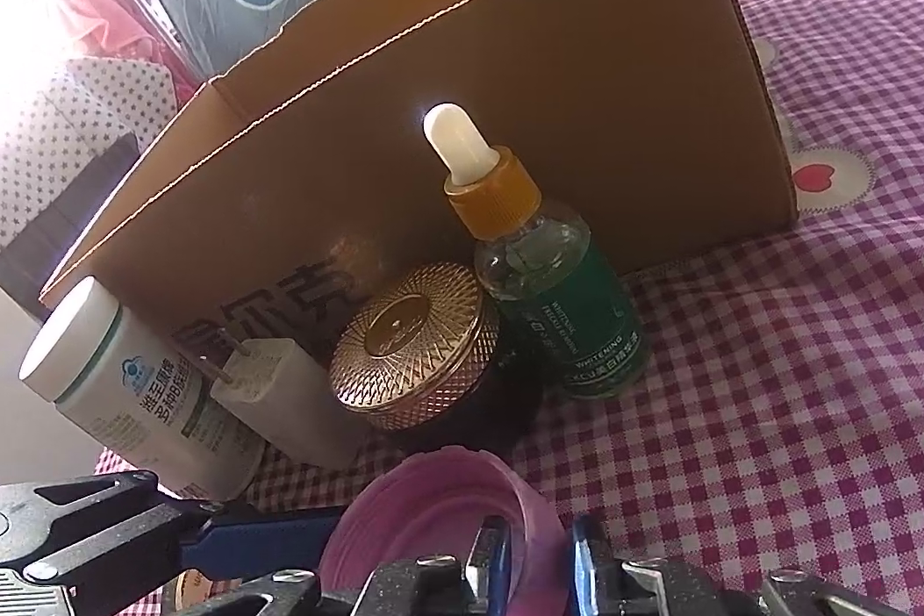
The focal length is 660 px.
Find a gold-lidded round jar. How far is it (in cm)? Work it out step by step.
Position in the image: (429, 363)
Opposite edges: (371, 421), (503, 329)
Size in the image = √((503 − 371)² + (421 − 329)²) = 161 px
Actual size ≈ 4.5 cm
Distance from the camera = focal length × actual size / size in the image = 660 × 4.5 / 161 = 18.4 cm
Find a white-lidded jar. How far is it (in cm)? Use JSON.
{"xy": [97, 363], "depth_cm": 19.5}
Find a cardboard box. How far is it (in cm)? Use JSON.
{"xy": [570, 10], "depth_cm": 14.5}
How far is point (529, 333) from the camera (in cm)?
17.2
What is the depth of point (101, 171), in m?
1.00
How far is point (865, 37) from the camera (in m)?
0.24
